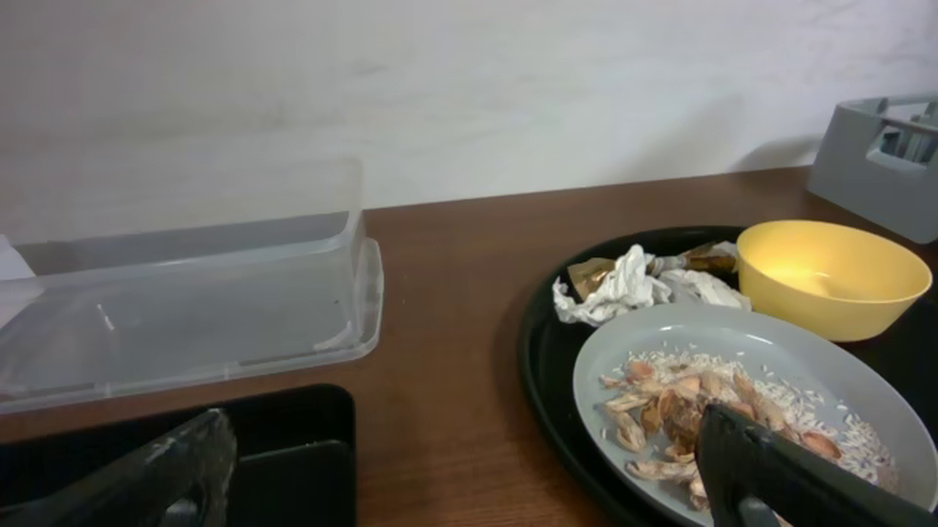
Prompt: If the grey-green plate at (724, 330) were slid straight up to the top edge of the photo, would it still be in the right half?
Response: yes

Prompt: Which way should the white tissue at (630, 290) slide to get farther from the centre of the photo, right or left?
Response: right

